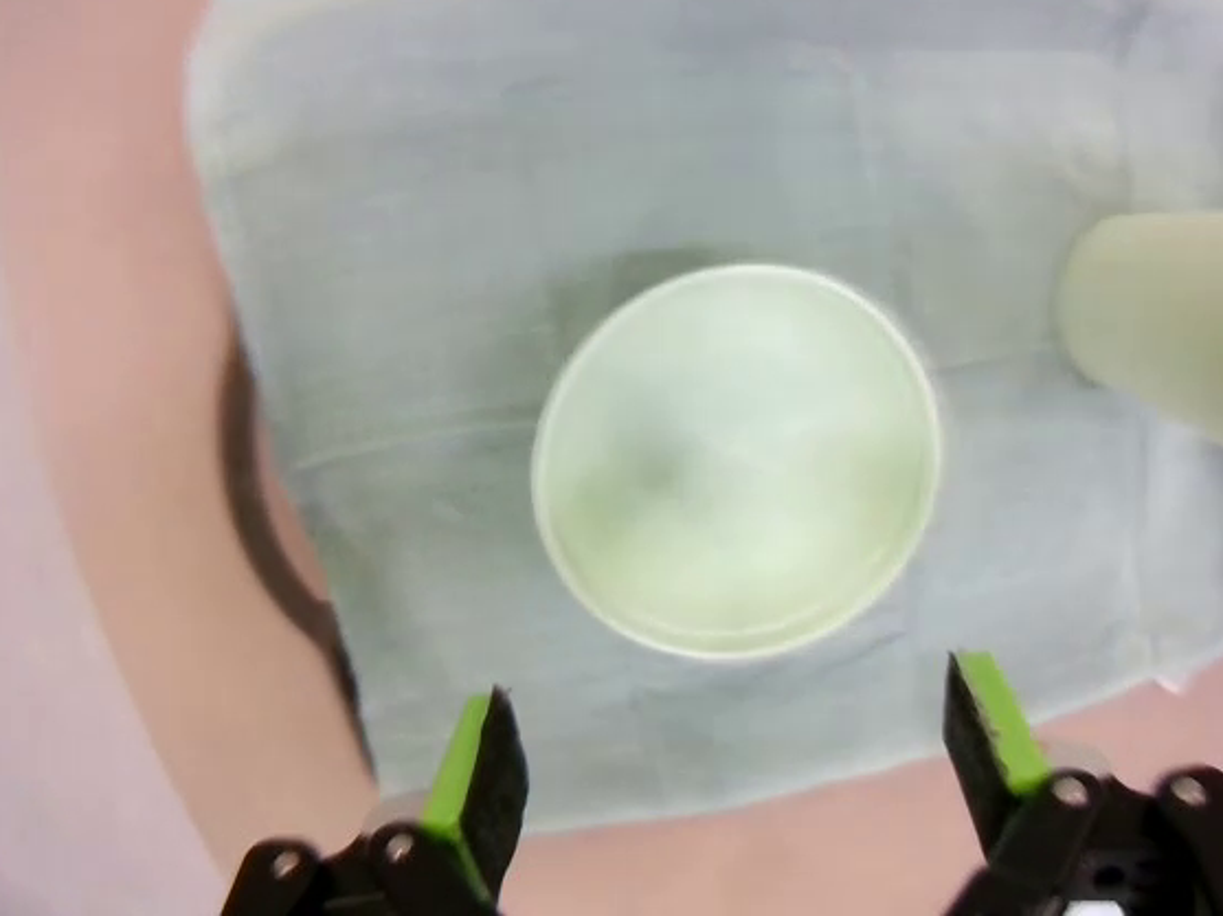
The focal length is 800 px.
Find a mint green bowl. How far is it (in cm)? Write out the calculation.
Location: (738, 442)
Edge pixels: (736, 266), (736, 657)
Size in pixels = 657 − 266 = 391 px
Real size ≈ 12.3 cm
Distance = focal length × real size ÷ size in pixels = 800 × 12.3 ÷ 391 = 25.2 cm
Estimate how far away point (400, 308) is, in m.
0.247
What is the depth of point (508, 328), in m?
0.257
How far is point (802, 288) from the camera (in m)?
0.241
